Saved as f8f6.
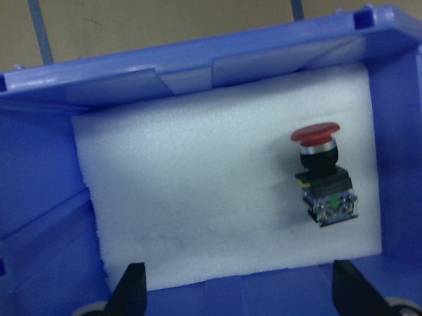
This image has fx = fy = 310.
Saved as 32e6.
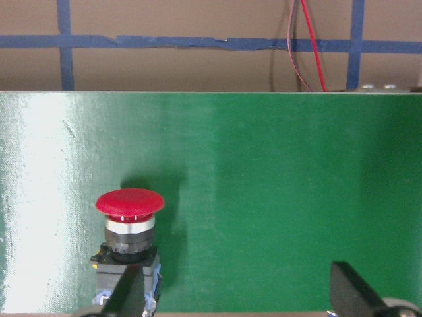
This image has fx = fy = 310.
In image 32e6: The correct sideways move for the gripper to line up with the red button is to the left.
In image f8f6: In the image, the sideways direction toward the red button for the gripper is right.
